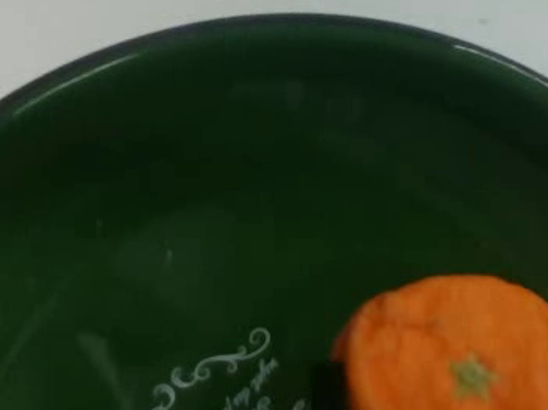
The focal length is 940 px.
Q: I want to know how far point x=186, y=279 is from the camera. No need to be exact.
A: 24 centimeters
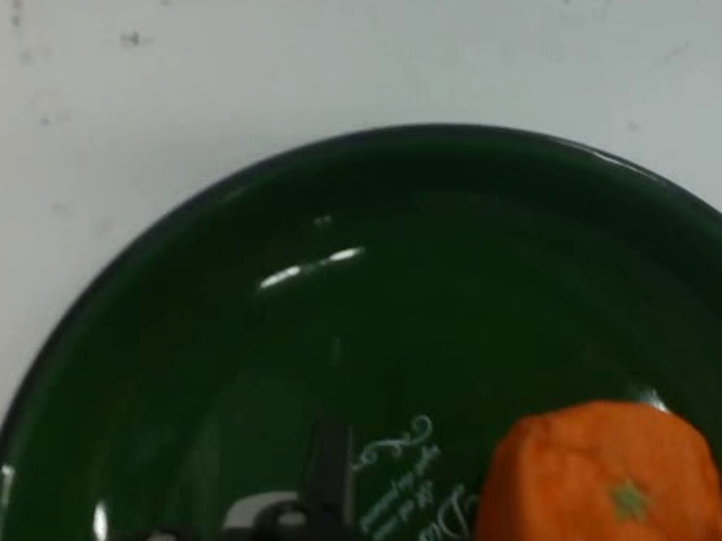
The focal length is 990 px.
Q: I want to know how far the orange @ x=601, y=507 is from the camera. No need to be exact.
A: 21 centimeters
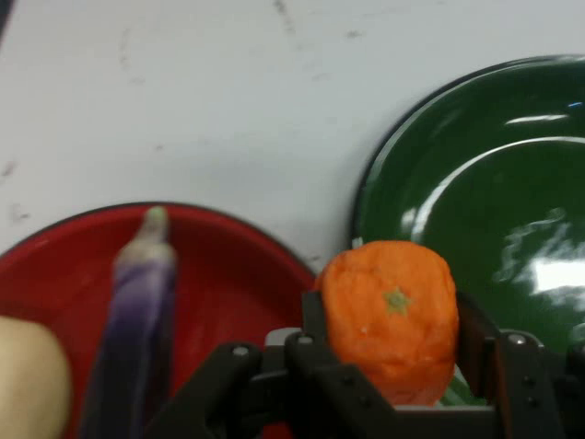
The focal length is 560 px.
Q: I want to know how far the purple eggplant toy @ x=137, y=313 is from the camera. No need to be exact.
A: 27 centimeters
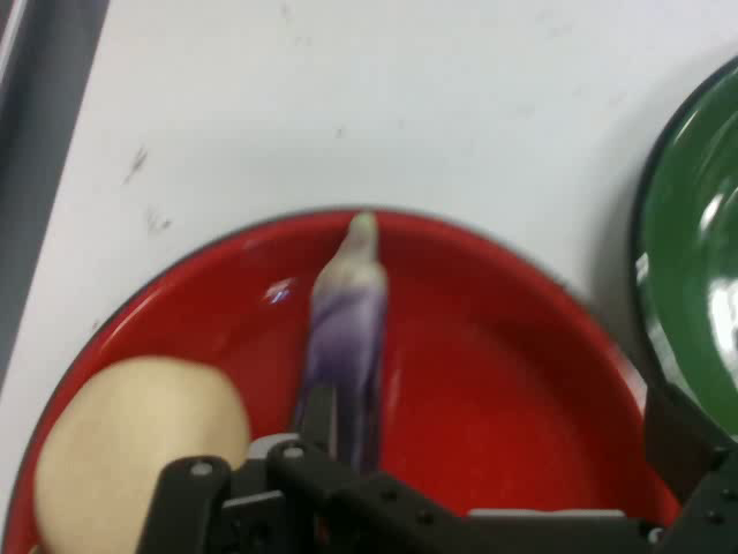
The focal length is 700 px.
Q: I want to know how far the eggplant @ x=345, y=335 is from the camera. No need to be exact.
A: 26 centimeters
